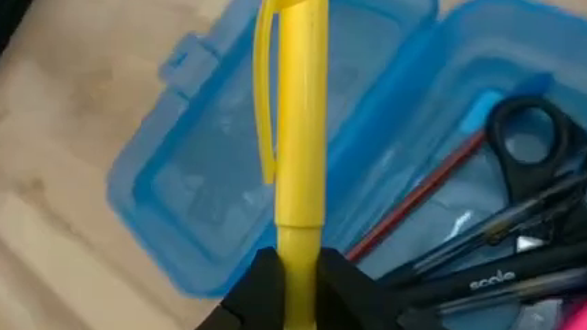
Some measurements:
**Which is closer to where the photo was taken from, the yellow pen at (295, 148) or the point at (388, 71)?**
the yellow pen at (295, 148)

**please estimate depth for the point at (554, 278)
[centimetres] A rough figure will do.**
20 cm

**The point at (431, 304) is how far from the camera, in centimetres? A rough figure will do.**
21 cm

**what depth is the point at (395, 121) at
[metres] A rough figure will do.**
0.25 m

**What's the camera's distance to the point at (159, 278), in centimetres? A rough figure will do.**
28 cm

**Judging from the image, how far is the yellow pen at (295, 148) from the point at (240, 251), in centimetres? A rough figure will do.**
18 cm

